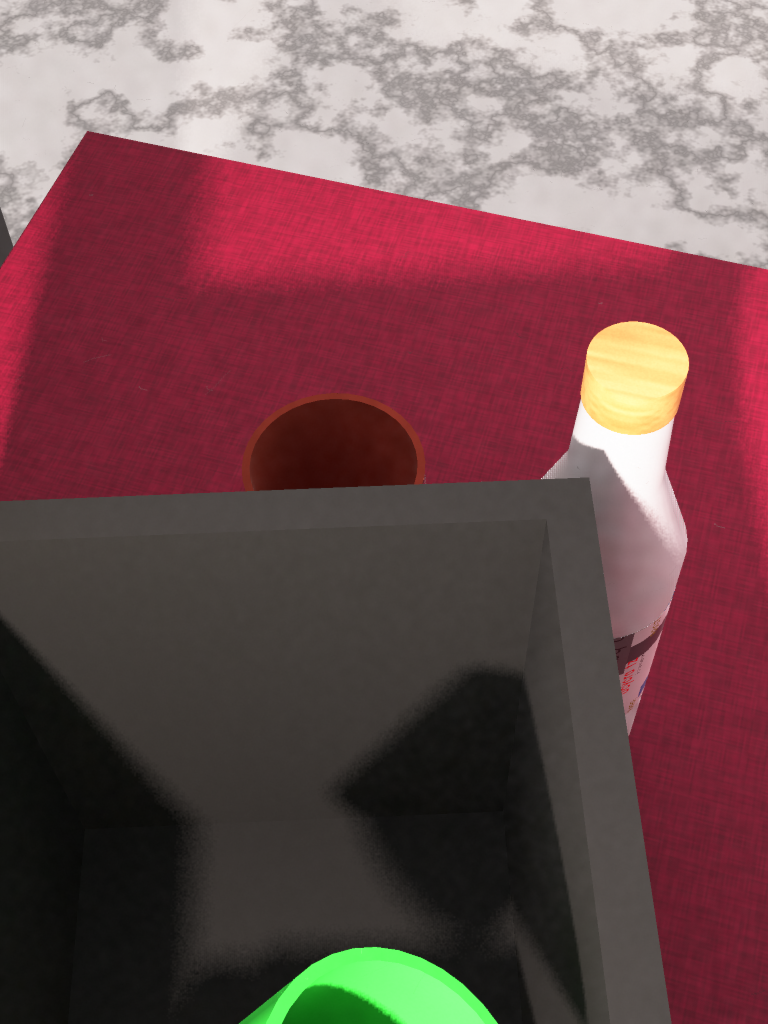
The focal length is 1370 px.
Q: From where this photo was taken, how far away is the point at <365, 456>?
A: 0.570 meters
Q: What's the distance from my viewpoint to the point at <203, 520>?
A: 0.388 meters
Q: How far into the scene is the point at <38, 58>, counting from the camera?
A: 1.989 meters
